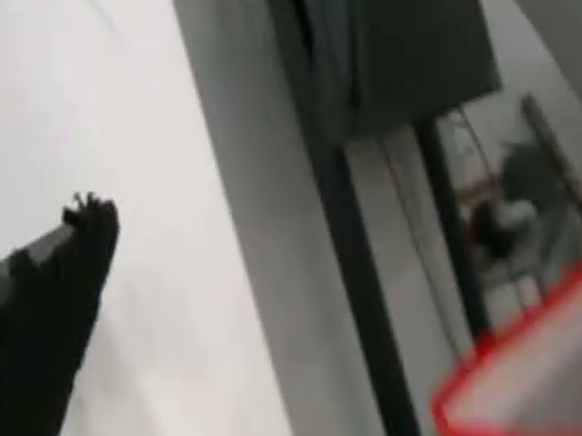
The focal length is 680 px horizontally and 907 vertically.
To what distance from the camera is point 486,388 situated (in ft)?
0.965

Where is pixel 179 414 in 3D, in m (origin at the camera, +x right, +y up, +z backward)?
(-0.157, -0.213, -0.986)

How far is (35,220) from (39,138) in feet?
0.317

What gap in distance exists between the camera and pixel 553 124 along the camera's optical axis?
278.0 cm

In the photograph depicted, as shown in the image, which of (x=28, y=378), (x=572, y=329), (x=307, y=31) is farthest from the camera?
(x=307, y=31)

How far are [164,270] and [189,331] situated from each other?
7.4 centimetres

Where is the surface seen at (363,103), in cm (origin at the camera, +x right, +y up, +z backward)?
(9.5, 11.1, -87.2)

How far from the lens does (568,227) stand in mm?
2729

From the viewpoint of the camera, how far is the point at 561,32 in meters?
1.776

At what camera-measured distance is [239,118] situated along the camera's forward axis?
0.961 metres

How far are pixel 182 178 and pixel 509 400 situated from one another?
69.2 cm

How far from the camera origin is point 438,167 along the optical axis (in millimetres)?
1465

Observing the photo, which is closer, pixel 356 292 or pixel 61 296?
pixel 61 296

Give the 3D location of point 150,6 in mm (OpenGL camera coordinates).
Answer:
(-184, 211, -916)

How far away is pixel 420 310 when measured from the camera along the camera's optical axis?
4.426 ft

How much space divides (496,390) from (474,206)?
2.113 m

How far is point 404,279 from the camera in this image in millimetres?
1326

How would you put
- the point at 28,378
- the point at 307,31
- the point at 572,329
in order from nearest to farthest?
the point at 28,378
the point at 572,329
the point at 307,31

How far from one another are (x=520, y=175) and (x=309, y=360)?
1.784 meters

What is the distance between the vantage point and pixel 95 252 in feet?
0.378

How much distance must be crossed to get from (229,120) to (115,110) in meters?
0.162

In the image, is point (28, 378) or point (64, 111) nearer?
point (28, 378)
